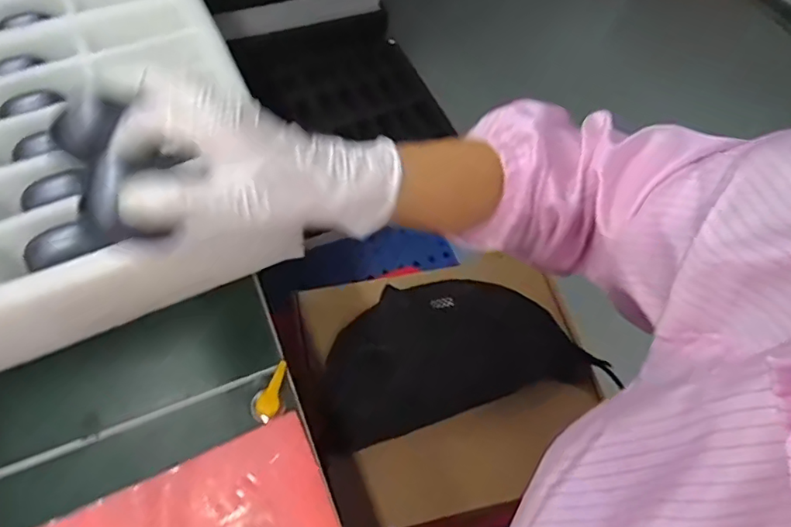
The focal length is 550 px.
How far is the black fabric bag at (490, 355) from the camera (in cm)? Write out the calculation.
Edge pixels: (324, 435), (611, 366)
Physical size ~ 33.0 cm
Apparent size = sqrt((611 - 324)**2 + (435 - 366)**2) = 295 px
Depth = focal length * physical size / apparent size = 550 * 33.0 / 295 = 61.5 cm
